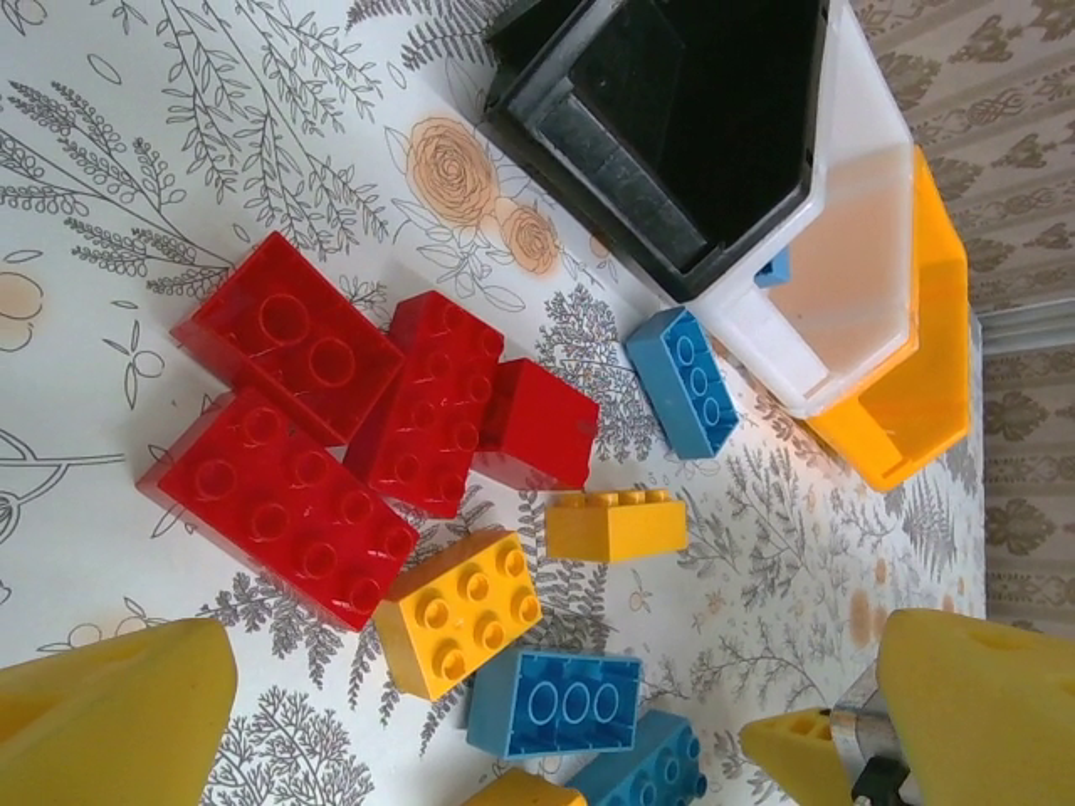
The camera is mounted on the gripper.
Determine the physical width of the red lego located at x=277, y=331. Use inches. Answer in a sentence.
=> The width of the red lego located at x=277, y=331 is 1.3 in.
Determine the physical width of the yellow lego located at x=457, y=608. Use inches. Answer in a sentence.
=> The width of the yellow lego located at x=457, y=608 is 1.3 in.
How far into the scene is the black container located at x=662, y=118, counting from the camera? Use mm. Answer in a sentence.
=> Relative to the camera, the black container located at x=662, y=118 sits at a depth of 333 mm.
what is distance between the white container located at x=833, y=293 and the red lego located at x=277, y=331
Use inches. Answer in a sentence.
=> Going straight from the white container located at x=833, y=293 to the red lego located at x=277, y=331 covers 12.3 in.
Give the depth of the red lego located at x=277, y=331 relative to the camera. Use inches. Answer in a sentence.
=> The red lego located at x=277, y=331 sits 6.4 in from the camera.
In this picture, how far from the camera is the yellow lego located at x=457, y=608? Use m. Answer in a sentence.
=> The depth of the yellow lego located at x=457, y=608 is 0.193 m.
